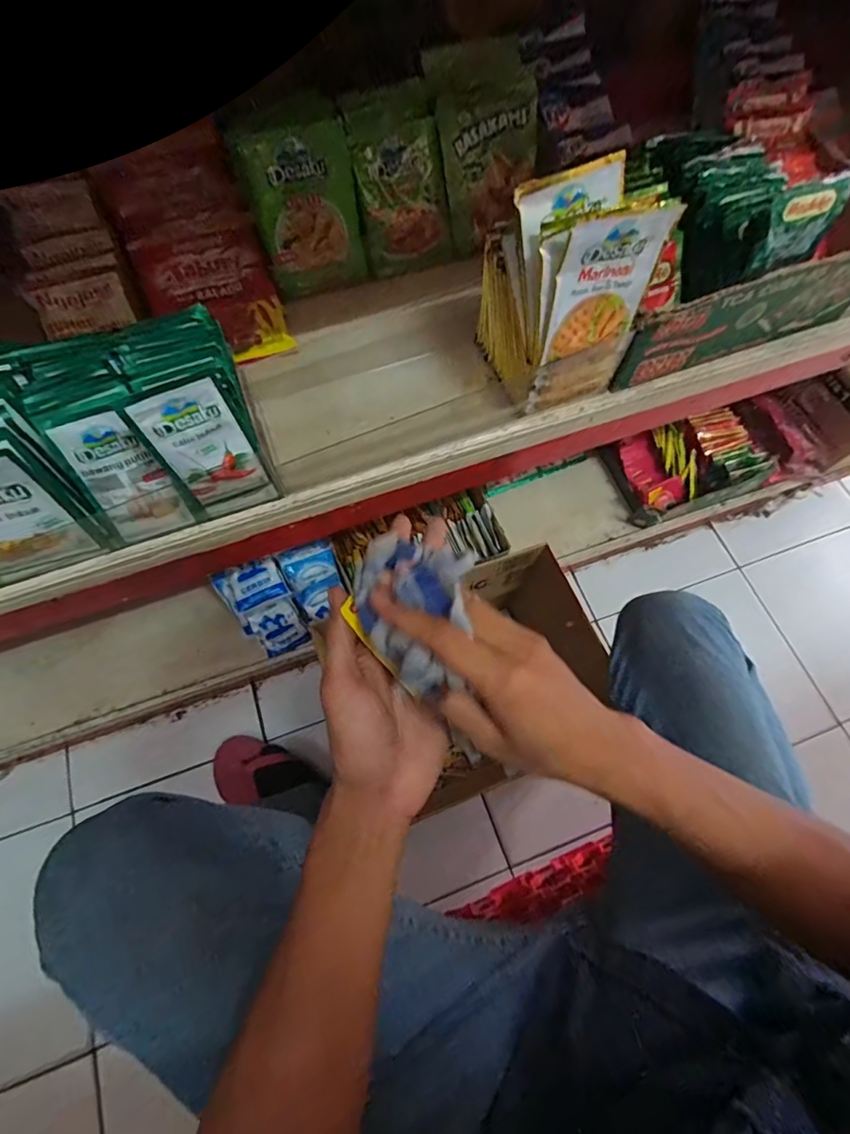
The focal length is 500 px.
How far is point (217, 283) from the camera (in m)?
0.467
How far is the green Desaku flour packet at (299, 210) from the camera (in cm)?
45.3
